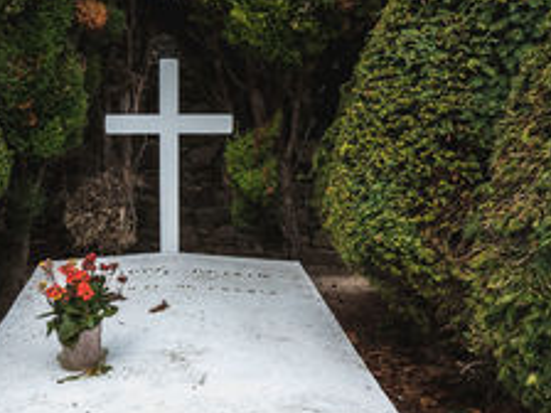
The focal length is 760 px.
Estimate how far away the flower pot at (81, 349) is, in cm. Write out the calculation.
Edge pixels: (59, 353), (107, 353)
True size ≈ 22.6 cm
Size in the image = 107 - 59 = 48 px
Depth = focal length · true size / size in the image = 760 · 22.6 / 48 = 357.8 cm
